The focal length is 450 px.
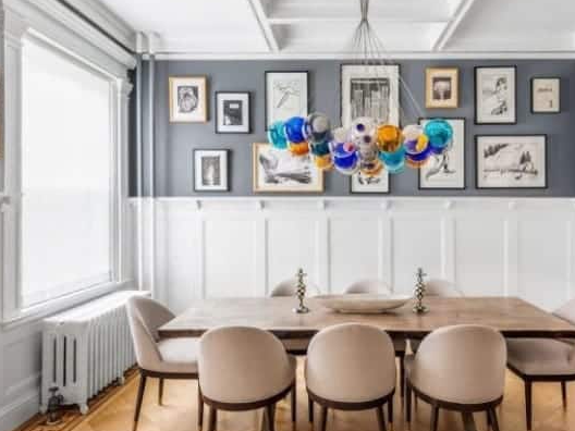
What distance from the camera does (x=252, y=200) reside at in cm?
462

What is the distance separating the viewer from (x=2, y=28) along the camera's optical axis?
289 centimetres

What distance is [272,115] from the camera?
4.62m

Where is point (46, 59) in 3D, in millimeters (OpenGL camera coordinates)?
(-1808, 1173, -3474)

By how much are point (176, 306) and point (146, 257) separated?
60 cm

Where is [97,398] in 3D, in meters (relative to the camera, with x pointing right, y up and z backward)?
(-1.45, -1.41, -3.47)

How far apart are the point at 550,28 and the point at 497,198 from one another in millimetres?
1691

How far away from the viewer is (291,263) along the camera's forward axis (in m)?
4.61

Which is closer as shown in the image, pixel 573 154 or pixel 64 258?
pixel 64 258

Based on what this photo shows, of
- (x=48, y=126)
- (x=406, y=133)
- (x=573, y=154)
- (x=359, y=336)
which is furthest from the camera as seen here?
(x=573, y=154)

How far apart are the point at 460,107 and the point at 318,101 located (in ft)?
4.80

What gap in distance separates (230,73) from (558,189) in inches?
141

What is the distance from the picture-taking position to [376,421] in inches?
119

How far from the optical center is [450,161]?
4.55 m

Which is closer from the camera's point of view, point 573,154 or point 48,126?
point 48,126

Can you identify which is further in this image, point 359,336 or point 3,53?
point 3,53

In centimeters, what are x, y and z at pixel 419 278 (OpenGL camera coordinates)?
(92, -44, -305)

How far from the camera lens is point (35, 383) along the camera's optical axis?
3225mm

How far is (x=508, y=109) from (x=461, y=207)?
3.64 ft

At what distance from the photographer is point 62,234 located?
146 inches

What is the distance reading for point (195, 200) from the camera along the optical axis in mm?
4643

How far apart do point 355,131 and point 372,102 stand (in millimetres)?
2080

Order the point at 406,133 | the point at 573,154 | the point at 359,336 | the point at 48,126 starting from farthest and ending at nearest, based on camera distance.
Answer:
the point at 573,154
the point at 48,126
the point at 406,133
the point at 359,336
